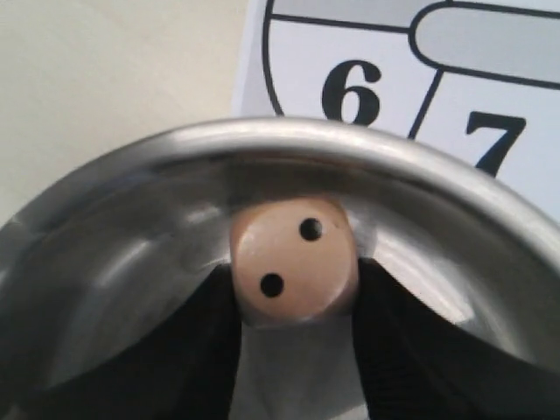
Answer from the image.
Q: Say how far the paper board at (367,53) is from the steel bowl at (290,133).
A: 0.059 meters.
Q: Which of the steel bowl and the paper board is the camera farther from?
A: The paper board.
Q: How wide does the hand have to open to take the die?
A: 0.031 meters.
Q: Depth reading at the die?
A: 0.106 meters.
